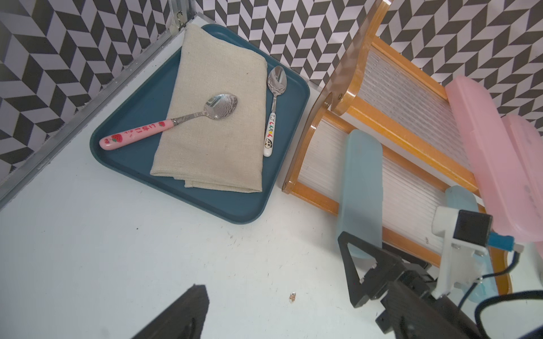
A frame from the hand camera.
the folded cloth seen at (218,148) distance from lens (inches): 12
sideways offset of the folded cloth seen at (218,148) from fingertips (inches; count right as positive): -4
